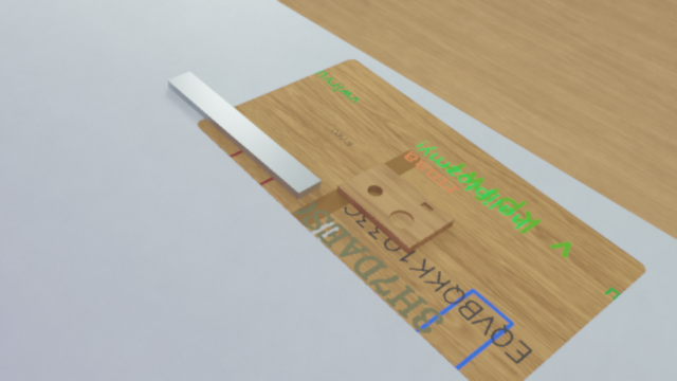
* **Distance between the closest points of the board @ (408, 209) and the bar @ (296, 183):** 0.7 inches
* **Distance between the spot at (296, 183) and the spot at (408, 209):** 4.3 inches
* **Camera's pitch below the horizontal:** 43 degrees
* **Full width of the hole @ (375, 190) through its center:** 0.6 inches
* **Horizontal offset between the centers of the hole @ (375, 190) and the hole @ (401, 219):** 1.7 inches
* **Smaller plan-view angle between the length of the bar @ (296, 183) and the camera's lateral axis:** 47 degrees
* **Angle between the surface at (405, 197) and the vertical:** 90 degrees
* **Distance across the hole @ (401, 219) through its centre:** 0.9 inches
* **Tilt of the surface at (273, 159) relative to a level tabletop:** 0 degrees
